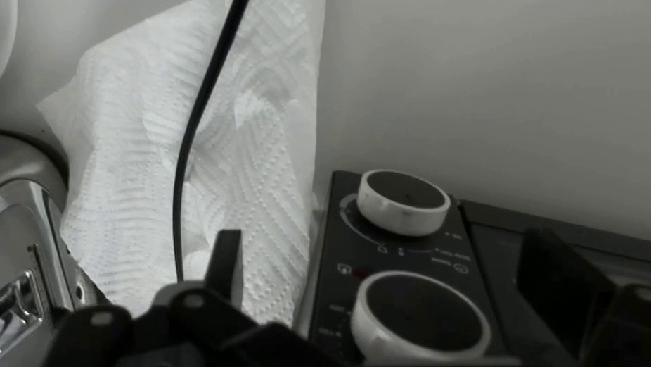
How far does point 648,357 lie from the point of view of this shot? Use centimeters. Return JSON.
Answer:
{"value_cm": 9.2}
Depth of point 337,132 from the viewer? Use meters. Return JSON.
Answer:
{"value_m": 0.325}
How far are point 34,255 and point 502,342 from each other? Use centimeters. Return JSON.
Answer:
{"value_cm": 24.8}
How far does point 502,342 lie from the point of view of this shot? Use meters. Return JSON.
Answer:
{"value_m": 0.196}
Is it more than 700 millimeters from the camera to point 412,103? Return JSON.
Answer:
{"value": false}
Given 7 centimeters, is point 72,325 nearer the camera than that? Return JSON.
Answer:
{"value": false}
